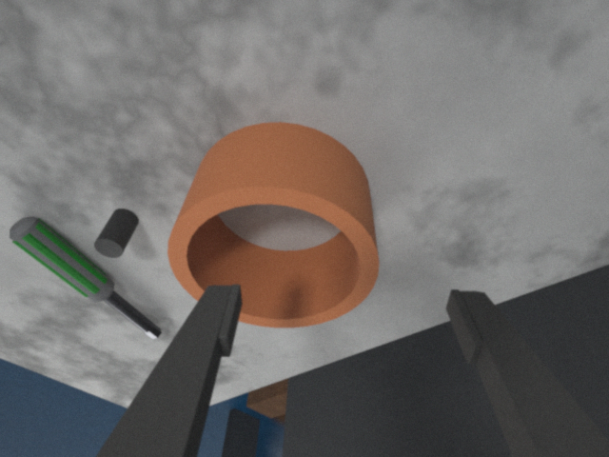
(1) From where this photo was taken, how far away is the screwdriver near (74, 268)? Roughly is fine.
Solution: 230 mm.
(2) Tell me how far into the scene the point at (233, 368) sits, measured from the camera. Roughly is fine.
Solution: 338 mm.
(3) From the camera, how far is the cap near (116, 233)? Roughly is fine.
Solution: 201 mm.
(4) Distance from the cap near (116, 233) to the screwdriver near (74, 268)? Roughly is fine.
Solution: 54 mm.
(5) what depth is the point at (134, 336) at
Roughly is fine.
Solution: 308 mm.
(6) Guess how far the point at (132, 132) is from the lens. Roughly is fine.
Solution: 181 mm.
